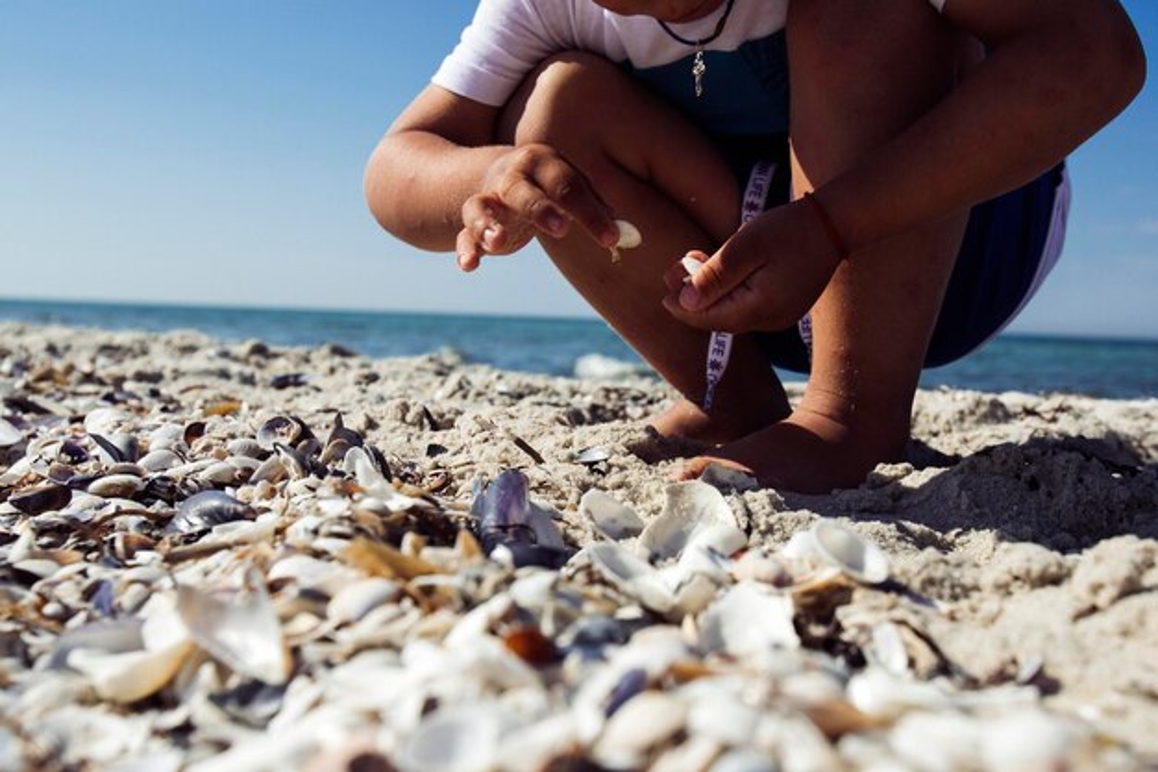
[INFO] the red bracelet size along longest axis: 0.050 meters.
